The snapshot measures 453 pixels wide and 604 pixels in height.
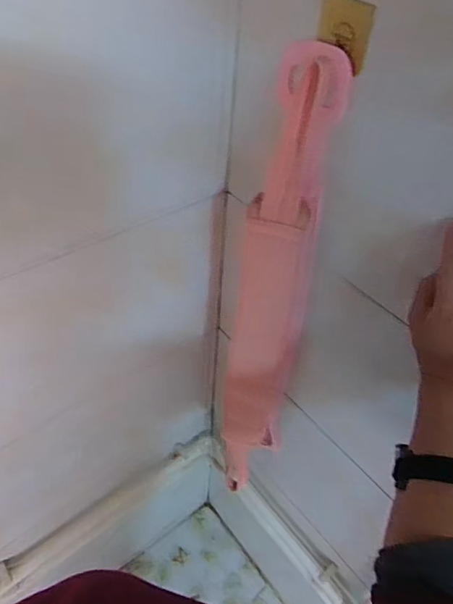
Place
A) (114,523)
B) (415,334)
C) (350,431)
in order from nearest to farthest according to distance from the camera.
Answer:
(415,334) < (350,431) < (114,523)

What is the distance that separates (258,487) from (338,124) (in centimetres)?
76.9

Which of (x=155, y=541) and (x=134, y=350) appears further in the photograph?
(x=155, y=541)

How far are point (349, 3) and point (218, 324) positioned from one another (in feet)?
1.84

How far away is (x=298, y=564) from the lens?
939 mm

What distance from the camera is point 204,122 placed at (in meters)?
0.59

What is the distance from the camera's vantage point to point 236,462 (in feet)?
3.03

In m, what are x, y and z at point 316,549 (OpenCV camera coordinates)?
(0.178, 0.488, 0.922)

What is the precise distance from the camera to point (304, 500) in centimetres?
89.7

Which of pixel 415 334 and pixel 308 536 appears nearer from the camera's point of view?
pixel 415 334

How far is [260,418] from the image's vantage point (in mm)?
813

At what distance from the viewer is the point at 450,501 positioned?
1.300 ft

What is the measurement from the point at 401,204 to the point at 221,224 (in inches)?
11.48

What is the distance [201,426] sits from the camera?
3.571 ft

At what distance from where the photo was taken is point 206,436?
42.92 inches

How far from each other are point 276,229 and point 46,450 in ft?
2.04

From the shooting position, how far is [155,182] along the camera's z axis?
2.006 ft

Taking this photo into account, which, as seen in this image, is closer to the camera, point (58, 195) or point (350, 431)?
point (58, 195)

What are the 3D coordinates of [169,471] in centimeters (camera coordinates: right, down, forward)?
(-12.9, 38.5, 106.0)

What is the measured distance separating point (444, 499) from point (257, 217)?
1.116 feet

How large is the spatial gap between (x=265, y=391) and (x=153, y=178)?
382 millimetres

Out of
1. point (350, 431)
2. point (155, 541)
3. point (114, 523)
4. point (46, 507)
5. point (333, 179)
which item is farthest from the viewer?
point (155, 541)

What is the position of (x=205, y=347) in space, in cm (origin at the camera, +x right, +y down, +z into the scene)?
(-4.1, 8.8, 90.7)
